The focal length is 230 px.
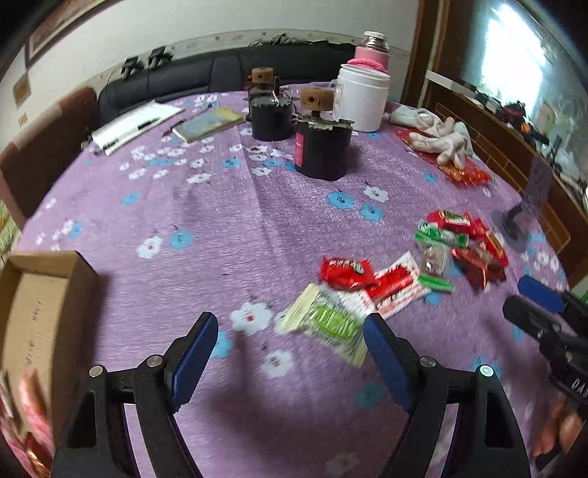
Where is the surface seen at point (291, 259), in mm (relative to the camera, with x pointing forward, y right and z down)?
(168, 1, 4)

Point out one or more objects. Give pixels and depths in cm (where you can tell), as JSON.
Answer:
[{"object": "red packet", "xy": [346, 274], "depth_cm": 14.8}, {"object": "white tub", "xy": [364, 97], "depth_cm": 26.6}, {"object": "cardboard box", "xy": [37, 294]}, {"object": "green-and-white packet", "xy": [323, 324], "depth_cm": 12.3}, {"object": "purple flowered tablecloth", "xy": [206, 228], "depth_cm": 18.2}]

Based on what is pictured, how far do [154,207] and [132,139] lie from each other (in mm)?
255

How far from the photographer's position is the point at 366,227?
19.1 centimetres

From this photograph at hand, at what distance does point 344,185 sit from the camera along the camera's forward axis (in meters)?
0.222

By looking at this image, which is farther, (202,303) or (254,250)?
(254,250)

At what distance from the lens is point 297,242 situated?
177 mm

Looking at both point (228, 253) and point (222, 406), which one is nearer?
point (222, 406)

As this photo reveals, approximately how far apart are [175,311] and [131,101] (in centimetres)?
144.8

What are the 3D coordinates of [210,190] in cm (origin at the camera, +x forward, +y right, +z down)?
(20.9, -7.9, -6.3)

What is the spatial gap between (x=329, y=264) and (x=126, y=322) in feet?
0.513

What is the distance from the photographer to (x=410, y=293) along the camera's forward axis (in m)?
0.146

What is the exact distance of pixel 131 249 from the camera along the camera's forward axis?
0.166 m

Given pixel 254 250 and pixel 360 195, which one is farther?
pixel 360 195

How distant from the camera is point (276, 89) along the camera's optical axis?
24.5cm

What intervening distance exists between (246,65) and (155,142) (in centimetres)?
105.0

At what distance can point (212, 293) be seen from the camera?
0.149 meters

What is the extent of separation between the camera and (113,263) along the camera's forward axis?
15.7 cm
